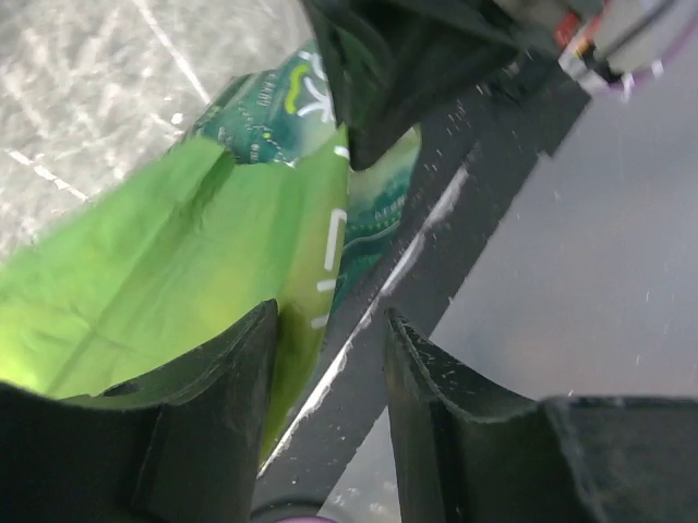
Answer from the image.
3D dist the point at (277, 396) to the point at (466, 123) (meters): 0.277
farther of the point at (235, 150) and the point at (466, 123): point at (466, 123)
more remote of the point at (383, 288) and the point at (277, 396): point at (383, 288)
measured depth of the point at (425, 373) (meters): 0.089
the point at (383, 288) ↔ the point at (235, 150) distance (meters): 0.171
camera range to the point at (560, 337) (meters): 0.363
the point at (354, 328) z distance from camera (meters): 0.333
